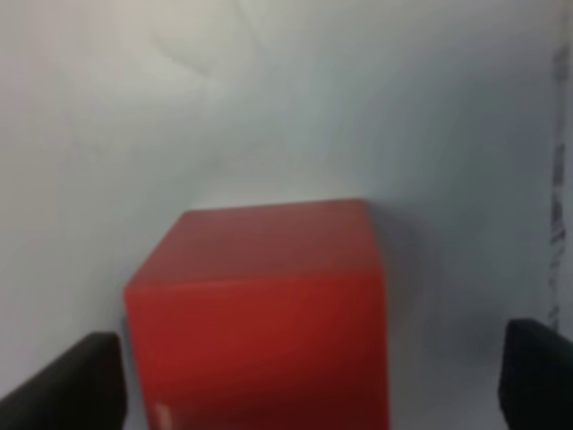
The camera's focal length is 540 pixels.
**Question:** Measure the gap from the fingertips to the red block.
a. 0.039 m
b. 0.057 m
c. 0.026 m
**Answer:** a

